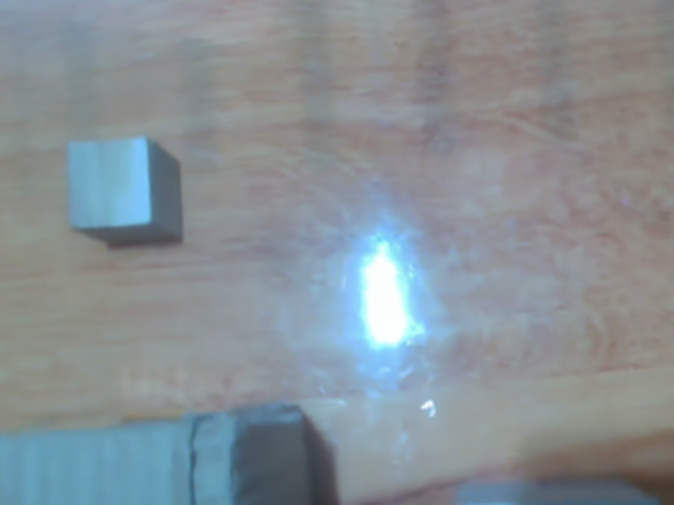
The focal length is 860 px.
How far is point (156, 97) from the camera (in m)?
0.33
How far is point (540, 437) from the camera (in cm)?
31.3
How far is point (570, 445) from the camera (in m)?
0.31
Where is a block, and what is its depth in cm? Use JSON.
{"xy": [122, 173], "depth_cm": 29.5}
